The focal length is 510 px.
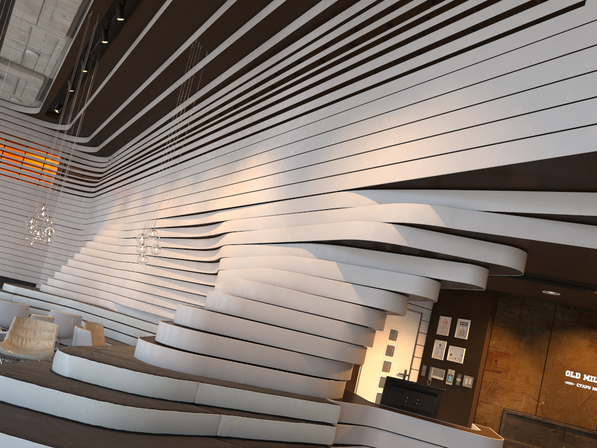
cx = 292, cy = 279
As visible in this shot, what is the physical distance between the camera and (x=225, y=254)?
6.96m

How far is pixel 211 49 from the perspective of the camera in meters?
8.48

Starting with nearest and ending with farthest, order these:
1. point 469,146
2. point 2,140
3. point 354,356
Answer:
point 469,146 → point 354,356 → point 2,140

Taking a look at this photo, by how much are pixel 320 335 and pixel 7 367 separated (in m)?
2.48

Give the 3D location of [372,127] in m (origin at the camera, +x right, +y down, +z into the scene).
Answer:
(0.76, -1.45, 4.91)

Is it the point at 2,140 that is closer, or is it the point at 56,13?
the point at 56,13

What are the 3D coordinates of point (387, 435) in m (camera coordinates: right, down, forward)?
(0.88, 1.44, 4.76)

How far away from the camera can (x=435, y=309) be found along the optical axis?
24.6 feet

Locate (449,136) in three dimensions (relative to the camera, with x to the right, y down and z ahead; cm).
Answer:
(124, -112, 404)

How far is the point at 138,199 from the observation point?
37.7 feet

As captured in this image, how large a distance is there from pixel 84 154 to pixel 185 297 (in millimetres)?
10200

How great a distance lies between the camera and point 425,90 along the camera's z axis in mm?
4403

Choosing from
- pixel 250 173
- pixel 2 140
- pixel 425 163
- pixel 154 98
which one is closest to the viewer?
pixel 425 163

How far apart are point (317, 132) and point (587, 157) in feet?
10.3

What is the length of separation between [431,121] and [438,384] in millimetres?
4086

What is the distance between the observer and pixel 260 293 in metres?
4.78

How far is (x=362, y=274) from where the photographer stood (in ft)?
15.6

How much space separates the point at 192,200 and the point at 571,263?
233 inches

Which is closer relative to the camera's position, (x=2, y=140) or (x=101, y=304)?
(x=101, y=304)

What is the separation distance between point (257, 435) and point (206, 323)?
1034 millimetres

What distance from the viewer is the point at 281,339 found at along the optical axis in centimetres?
451

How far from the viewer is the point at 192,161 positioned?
9.03 m
